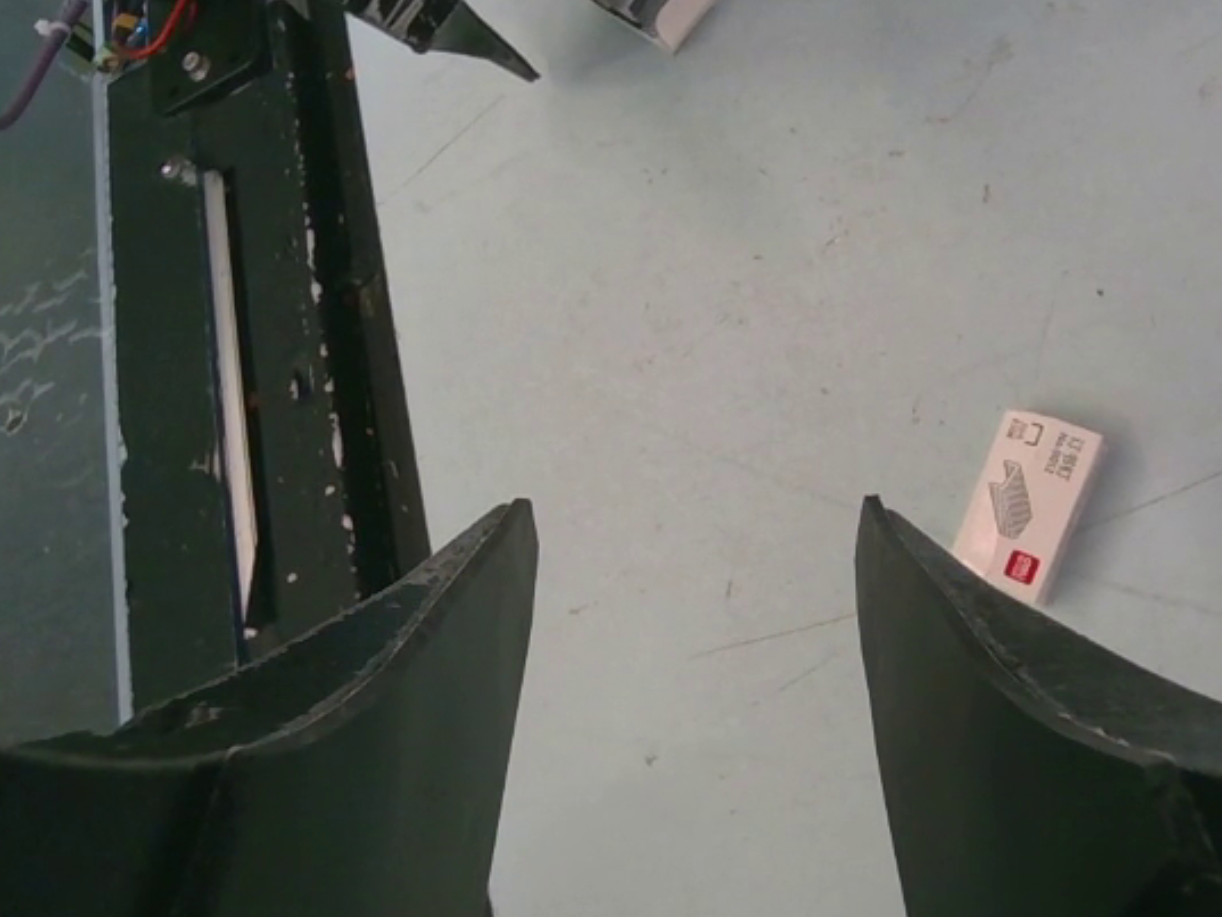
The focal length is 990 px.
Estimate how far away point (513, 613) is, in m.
0.14
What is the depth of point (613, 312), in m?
0.39
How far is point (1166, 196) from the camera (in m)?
0.32
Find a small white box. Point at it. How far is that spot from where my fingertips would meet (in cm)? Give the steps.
Where the fingertips would meet: pixel (691, 530), depth ≈ 14.9 cm
Small white box: pixel (1025, 504), depth ≈ 29.4 cm
Forward = object depth − fingertip depth = 29.4 − 14.9 = 14.5 cm
Right of the fingertips ≈ 9.8 cm
Down from the fingertips ≈ 0.9 cm
Total distance = √(forward² + right² + down²) = √(14.5² + 9.8² + 0.9²) = 17.5 cm
